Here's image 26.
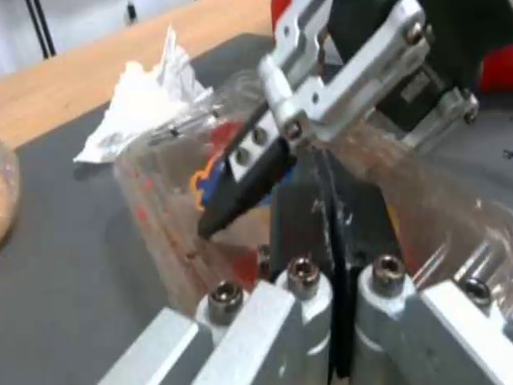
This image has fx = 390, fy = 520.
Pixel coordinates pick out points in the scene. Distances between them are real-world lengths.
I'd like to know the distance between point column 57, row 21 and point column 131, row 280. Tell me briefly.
2929 millimetres or so.

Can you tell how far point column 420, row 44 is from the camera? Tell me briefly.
Around 119 millimetres.

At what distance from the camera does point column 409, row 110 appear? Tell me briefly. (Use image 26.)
Roughly 156 millimetres.

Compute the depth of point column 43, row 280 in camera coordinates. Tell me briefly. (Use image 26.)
225 millimetres.

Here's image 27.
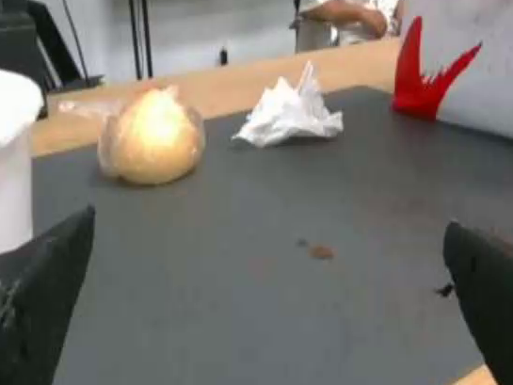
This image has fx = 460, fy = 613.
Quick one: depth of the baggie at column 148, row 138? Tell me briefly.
Estimated at 384 millimetres.

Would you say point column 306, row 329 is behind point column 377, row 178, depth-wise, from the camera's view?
No.

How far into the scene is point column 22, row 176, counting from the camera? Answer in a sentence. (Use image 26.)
Point column 22, row 176 sits about 324 millimetres away.

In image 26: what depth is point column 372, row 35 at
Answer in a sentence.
I'd say 127 millimetres.

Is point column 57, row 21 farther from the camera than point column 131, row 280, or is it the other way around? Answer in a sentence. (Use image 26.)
Point column 57, row 21 is deeper.

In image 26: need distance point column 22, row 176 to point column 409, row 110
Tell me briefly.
About 302 millimetres.

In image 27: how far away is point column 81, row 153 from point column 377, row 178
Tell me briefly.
Looks like 293 millimetres.

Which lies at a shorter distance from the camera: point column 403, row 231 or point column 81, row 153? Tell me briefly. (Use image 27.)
Point column 403, row 231, I think.

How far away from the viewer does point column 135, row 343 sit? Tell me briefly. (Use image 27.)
About 237 millimetres from the camera.

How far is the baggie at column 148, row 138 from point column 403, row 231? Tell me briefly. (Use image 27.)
About 209 millimetres apart.

